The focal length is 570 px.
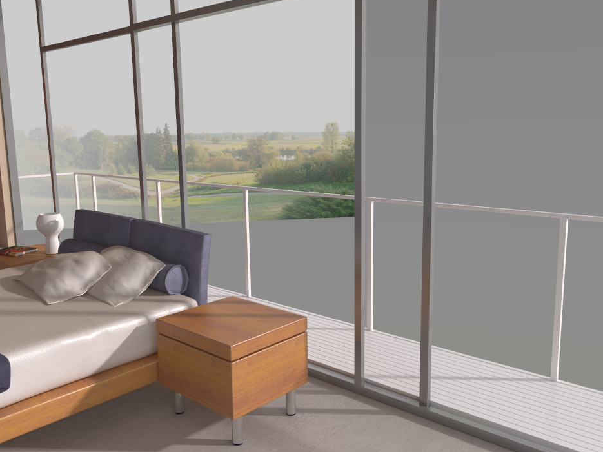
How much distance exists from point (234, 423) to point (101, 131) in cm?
2160

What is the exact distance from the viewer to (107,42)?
22027mm

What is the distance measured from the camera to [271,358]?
2.98 m

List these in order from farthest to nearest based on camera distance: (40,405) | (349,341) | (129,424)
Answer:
(349,341), (129,424), (40,405)

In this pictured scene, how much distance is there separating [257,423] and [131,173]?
21.2 meters

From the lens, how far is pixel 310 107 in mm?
23648

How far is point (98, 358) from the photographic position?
3031 mm

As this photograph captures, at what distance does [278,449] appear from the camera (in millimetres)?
2891

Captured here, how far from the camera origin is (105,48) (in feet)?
72.4

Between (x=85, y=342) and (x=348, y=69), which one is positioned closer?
(x=85, y=342)

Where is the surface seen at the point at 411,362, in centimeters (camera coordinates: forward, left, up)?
(373, -72, -89)

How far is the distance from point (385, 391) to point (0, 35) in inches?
223

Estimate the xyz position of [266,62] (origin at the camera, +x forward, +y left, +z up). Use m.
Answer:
(23.07, 1.41, 6.63)

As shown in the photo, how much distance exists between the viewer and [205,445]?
9.60 feet

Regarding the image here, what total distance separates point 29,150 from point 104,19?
588 cm

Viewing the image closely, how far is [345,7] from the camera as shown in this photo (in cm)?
2319

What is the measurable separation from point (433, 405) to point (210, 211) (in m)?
21.1

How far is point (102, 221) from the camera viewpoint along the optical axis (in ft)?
14.4

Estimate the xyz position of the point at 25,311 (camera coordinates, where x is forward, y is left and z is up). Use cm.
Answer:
(332, 161, -50)

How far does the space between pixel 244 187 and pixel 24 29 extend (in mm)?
20566

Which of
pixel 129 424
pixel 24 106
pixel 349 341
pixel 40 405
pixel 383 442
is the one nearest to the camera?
pixel 40 405

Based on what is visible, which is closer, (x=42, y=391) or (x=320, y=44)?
(x=42, y=391)
